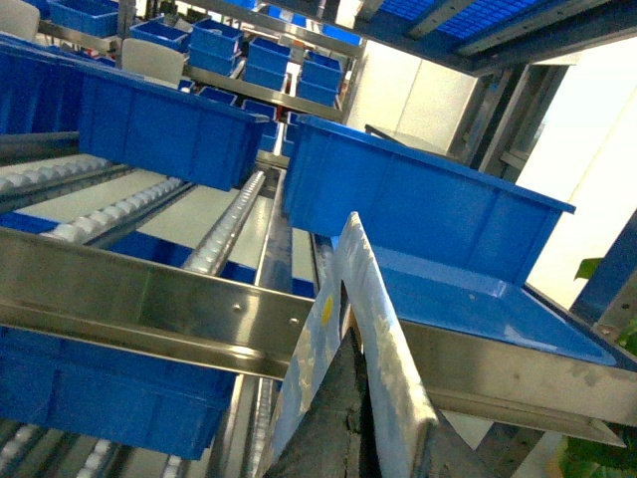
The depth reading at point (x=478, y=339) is 0.415 m.
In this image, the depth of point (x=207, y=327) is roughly 0.400 m.
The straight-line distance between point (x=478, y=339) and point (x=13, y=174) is 0.653 m.
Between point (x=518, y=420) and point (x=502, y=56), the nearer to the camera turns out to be point (x=518, y=420).
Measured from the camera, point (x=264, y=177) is 1.038 m away.
